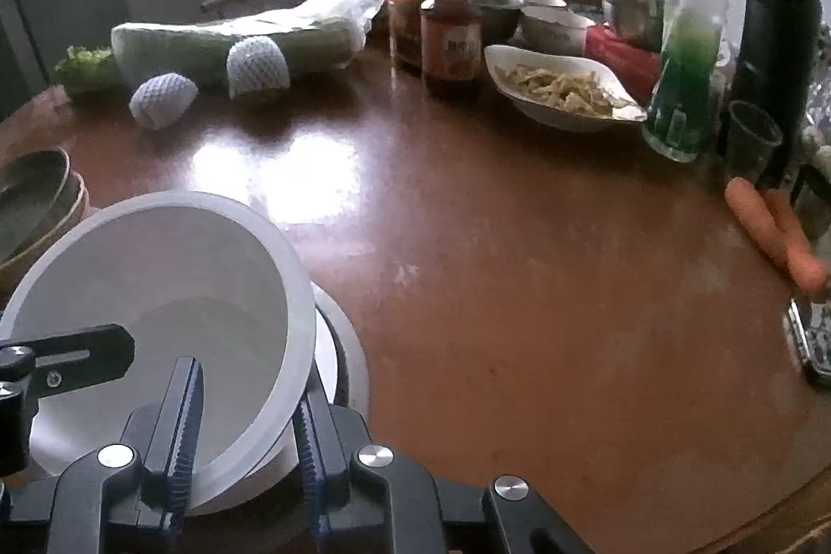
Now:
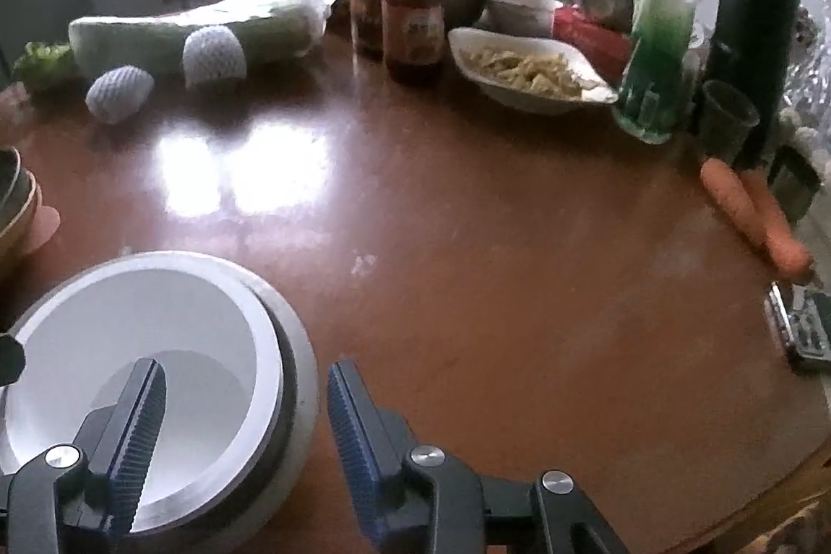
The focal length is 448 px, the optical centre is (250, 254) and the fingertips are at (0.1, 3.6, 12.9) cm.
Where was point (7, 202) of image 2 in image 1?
[56, 202]
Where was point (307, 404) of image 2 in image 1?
[358, 402]
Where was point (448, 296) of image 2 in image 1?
[487, 306]
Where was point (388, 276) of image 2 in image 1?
[430, 286]
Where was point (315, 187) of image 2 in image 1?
[358, 198]
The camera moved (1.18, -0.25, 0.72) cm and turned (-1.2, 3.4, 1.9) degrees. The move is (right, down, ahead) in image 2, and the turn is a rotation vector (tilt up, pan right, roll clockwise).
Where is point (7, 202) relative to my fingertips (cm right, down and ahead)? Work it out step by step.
Match in image 1: (56, 202)
Lens distortion: too large to triangulate
Estimated depth ~ 24.3 cm
Right of the camera ~ -14.8 cm
Down from the camera ~ -3.2 cm
From the fingertips = (right, down, depth) - fingertips = (-14.8, -3.2, 24.3) - (0.1, 3.6, 12.9) = (-14.9, -6.8, 11.4) cm
Is that point where the fingertips would close? no
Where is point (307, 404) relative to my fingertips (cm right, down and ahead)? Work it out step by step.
Match in image 1: (358, 402)
Lens distortion: too large to triangulate
Estimated depth ~ 13.7 cm
Right of the camera ~ 1.8 cm
Down from the camera ~ 4.8 cm
From the fingertips = (right, down, depth) - fingertips = (1.8, 4.8, 13.7) - (0.1, 3.6, 12.9) = (1.7, 1.2, 0.8) cm
Is that point where the fingertips would close? maybe
